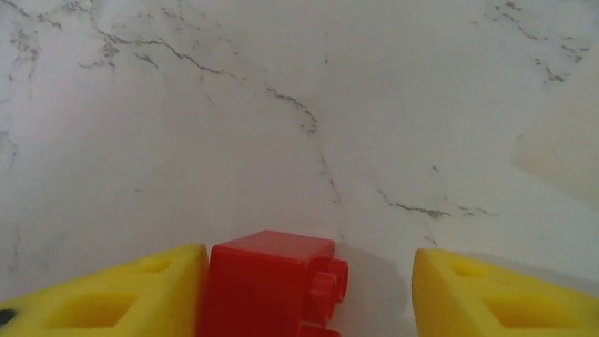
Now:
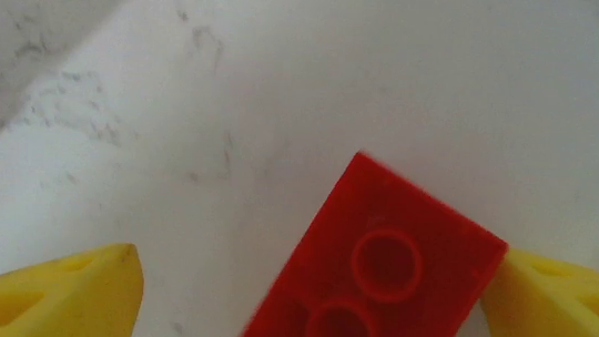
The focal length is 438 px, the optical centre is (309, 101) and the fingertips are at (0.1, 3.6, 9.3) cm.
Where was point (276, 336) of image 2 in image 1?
out of view
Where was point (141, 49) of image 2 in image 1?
out of view
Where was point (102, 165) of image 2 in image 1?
out of view
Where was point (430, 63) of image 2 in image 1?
[173, 168]
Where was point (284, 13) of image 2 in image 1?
[65, 120]
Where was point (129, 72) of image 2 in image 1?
out of view
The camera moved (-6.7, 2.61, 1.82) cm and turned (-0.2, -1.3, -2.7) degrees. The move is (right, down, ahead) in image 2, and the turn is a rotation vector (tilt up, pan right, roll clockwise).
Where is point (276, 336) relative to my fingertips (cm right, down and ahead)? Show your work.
Same point in image 1: out of view, so can't triangulate
Depth ≈ 8.3 cm
Right of the camera = (x − centre x) × depth / focal length = (276 − 309) × 8.3 / 438 = -0.6 cm
Down from the camera = (y − centre y) × depth / focal length = (336 − 101) × 8.3 / 438 = 4.5 cm
From the fingertips = (right, down, depth) − fingertips = (-0.6, 4.5, 8.3) − (0.1, 3.6, 9.3) = (-0.7, 0.9, -1.0) cm
Between the fingers? yes
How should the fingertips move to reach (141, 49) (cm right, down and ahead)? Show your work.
Same point in image 1: out of view, so can't triangulate
Depth ≈ 12.9 cm
Right of the camera = (x − centre x) × depth / focal length = (141 − 309) × 12.9 / 438 = -4.9 cm
Down from the camera = (y − centre y) × depth / focal length = (49 − 101) × 12.9 / 438 = -1.5 cm
From the fingertips = (right, down, depth) − fingertips = (-4.9, -1.5, 12.9) − (0.1, 3.6, 9.3) = (-5.0, -5.1, 3.6) cm
Between the fingers? no
